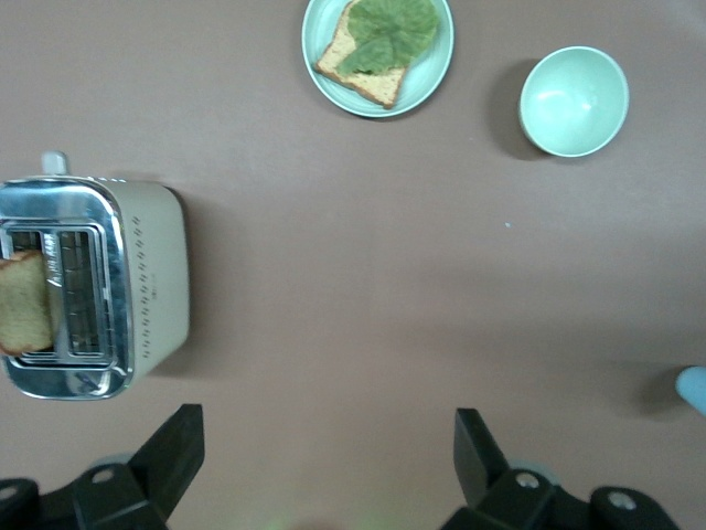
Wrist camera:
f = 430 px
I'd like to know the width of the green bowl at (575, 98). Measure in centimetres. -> Around 13.6cm.
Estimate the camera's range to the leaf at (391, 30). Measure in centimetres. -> Around 54.9cm.
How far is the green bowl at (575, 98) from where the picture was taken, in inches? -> Around 22.7in.
